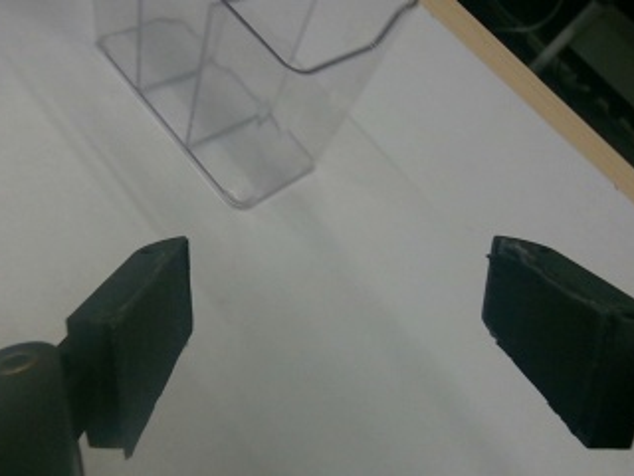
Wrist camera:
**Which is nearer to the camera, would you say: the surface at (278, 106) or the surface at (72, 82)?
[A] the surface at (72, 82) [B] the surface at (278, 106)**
B

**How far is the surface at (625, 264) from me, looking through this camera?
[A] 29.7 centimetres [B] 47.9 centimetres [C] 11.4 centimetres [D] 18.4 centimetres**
A

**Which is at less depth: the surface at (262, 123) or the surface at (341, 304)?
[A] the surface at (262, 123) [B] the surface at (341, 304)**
A

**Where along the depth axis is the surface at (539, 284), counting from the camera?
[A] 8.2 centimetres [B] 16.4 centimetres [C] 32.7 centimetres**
A

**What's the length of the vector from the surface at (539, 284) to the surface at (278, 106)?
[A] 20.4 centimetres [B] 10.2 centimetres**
B

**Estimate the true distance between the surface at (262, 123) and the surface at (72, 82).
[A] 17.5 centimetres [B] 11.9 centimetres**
B

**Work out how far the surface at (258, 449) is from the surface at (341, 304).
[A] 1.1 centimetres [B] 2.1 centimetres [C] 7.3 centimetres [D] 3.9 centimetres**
C

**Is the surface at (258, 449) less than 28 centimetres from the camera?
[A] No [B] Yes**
B

